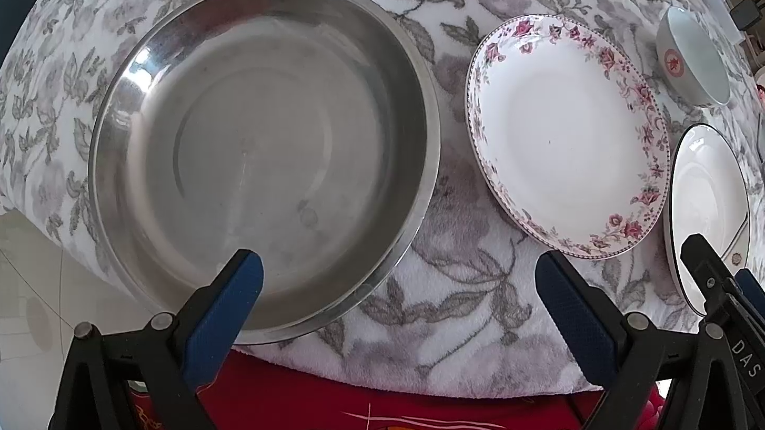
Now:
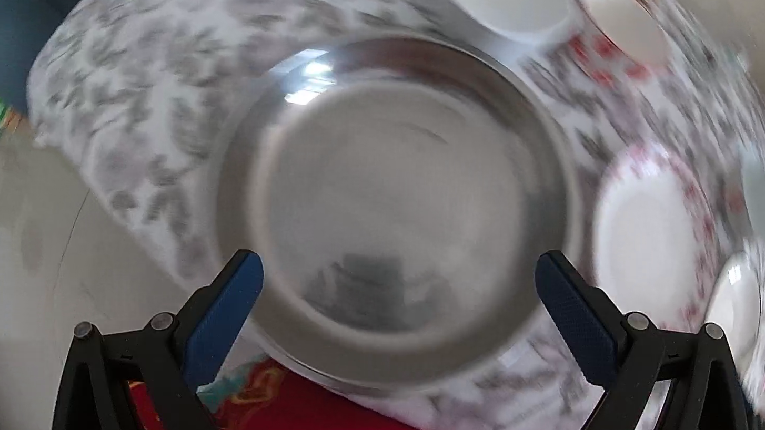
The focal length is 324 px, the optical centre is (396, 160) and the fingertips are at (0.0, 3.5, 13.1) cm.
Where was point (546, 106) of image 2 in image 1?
[378, 1]
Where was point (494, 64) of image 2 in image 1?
out of view
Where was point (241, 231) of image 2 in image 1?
[128, 214]
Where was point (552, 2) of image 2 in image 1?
out of view
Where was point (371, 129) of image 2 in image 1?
[215, 84]
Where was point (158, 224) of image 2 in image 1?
[78, 232]
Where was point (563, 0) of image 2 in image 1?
out of view
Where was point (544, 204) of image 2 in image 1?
[396, 101]
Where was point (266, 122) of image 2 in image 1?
[128, 112]
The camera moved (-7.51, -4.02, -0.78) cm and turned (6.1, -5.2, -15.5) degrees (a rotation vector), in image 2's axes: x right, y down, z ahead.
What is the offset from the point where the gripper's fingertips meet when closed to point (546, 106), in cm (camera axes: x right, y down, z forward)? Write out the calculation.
Same point in image 1: (378, 1)
Lens distortion: too large to triangulate
Estimated depth ≈ 24.8 cm
Right of the camera ≈ 12.6 cm
Down from the camera ≈ -4.5 cm
Offset = (right, down, depth) − fingertips = (12.6, -4.5, 24.8) − (0.0, 3.5, 13.1) = (12.6, -8.0, 11.7) cm
Is that point where the fingertips would close? no
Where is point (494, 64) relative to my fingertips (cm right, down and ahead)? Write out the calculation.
Same point in image 1: out of view, so can't triangulate
Estimated depth ≈ 21.7 cm
Right of the camera ≈ 7.0 cm
Down from the camera ≈ -6.8 cm
Offset = (right, down, depth) − fingertips = (7.0, -6.8, 21.7) − (0.0, 3.5, 13.1) = (7.0, -10.3, 8.6) cm
Is that point where the fingertips would close? no
